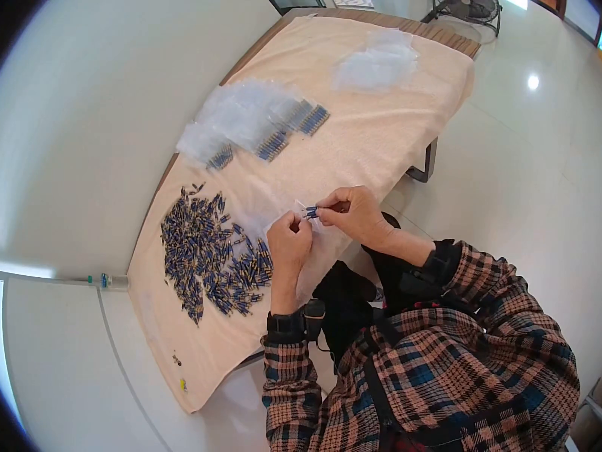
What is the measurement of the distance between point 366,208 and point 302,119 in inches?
10.32

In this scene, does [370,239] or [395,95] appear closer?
[370,239]

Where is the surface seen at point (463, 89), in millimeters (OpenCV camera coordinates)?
(328, -286, 326)

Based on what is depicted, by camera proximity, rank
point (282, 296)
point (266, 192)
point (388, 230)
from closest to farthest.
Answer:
1. point (388, 230)
2. point (282, 296)
3. point (266, 192)

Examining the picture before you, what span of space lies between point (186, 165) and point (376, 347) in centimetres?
72.9

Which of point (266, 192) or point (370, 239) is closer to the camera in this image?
point (370, 239)

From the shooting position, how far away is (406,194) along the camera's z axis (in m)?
1.072

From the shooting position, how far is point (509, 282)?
0.217m

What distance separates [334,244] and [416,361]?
235 millimetres

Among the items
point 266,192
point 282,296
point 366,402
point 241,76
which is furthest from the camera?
point 241,76

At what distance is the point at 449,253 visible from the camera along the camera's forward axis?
0.276 meters

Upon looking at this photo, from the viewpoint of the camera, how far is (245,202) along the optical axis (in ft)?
1.655

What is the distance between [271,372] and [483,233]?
1.016 metres

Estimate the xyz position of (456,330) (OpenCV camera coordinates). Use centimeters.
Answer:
(22.8, 15.6, 26.1)

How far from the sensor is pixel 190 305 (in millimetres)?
562

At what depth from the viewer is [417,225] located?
1036mm

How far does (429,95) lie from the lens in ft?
1.099

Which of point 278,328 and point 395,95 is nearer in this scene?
point 278,328

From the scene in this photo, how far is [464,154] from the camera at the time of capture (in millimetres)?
891

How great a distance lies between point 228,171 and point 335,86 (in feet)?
1.073

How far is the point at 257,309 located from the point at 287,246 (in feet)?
0.624

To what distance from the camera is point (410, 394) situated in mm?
176

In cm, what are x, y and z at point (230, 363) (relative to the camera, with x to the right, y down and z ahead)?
(-17.8, 33.1, 47.4)
